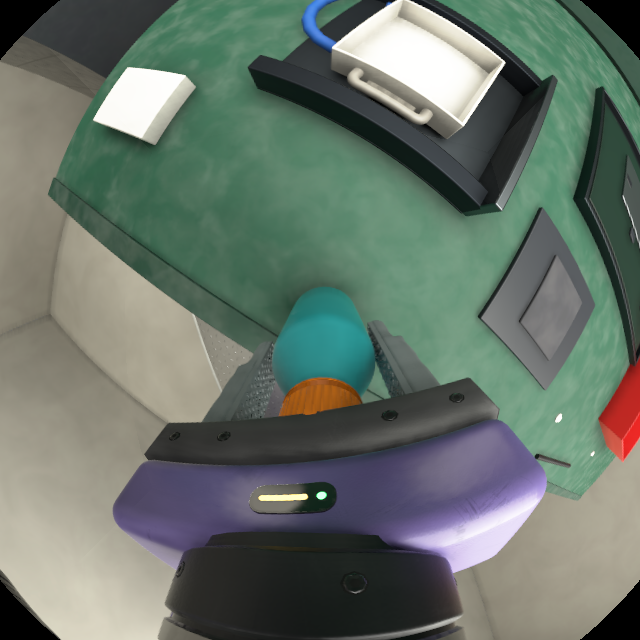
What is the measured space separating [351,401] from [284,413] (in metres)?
0.024

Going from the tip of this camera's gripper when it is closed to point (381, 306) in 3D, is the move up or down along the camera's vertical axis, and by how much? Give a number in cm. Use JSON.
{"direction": "up", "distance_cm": 3.2}

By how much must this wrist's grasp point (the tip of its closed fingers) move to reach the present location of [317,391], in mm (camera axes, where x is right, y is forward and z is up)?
(-3, -100, -5)

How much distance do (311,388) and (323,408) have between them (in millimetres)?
13

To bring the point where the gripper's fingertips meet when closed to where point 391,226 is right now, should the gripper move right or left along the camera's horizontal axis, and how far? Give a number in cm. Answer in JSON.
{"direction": "right", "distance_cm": 6.2}

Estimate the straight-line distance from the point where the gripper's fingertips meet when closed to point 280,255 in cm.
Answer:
9.1

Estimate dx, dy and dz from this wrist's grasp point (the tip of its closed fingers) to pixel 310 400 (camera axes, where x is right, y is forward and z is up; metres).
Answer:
(-0.005, -0.105, -0.007)

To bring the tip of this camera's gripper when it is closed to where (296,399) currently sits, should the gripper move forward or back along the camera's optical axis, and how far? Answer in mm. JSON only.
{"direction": "back", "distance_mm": 101}

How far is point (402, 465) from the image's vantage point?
0.045 metres

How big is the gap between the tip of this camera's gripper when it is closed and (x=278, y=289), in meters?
0.073

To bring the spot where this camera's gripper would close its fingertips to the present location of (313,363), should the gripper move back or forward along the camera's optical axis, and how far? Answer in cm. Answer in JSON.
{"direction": "back", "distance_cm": 7.9}

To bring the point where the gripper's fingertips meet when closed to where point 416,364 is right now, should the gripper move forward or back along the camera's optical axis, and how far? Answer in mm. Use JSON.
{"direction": "back", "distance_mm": 79}

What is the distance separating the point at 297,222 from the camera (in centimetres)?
20.7

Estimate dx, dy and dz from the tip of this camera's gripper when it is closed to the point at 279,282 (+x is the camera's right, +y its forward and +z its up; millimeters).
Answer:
(-39, 38, 54)

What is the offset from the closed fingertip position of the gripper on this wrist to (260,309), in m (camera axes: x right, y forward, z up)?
(-0.058, 0.045, 0.030)

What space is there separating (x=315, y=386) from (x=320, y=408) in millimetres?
13

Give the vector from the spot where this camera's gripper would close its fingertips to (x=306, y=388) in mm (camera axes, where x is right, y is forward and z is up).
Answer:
(-7, -96, -5)

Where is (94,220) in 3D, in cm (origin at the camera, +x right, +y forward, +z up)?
(-27.4, 19.6, 12.1)

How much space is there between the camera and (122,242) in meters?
0.205

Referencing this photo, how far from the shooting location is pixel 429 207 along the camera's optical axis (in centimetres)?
19.9
